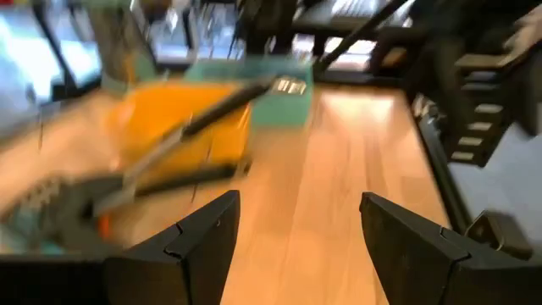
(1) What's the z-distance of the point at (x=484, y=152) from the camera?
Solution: That's 0.643 meters.
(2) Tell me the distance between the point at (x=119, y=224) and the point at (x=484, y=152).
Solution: roughly 0.762 meters
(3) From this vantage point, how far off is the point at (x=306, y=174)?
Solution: It's roughly 0.408 meters from the lens.
